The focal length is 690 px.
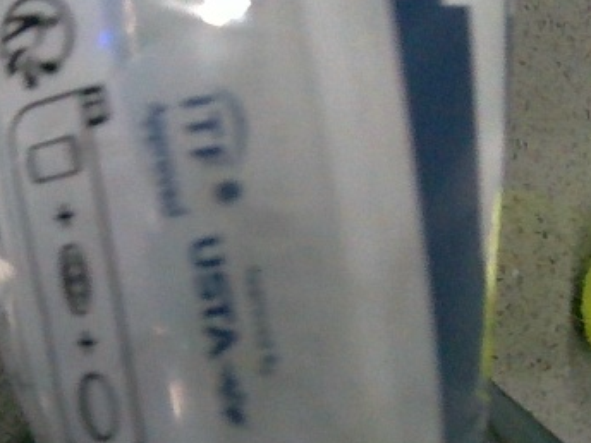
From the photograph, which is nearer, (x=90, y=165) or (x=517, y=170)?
(x=90, y=165)

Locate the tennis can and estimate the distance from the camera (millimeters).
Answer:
[220,160], 52 millimeters

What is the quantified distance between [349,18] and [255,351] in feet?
0.090

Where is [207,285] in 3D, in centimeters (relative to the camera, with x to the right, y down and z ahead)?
(-0.7, 0.5, 5.4)

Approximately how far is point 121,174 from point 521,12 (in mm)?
181

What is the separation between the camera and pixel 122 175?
5.3 centimetres

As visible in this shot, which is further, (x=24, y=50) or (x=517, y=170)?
(x=517, y=170)

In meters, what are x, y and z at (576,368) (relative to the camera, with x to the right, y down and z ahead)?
(0.084, 0.044, 0.223)

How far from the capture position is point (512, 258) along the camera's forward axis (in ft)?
0.661

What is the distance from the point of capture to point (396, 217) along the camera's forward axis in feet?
0.189

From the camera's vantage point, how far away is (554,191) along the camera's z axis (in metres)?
0.215

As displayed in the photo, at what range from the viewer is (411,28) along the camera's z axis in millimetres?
56

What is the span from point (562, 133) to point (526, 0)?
0.042 metres

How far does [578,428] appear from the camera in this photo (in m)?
0.224

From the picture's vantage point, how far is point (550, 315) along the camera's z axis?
214 mm

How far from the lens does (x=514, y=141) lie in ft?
0.663

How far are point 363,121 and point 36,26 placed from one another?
0.090 ft
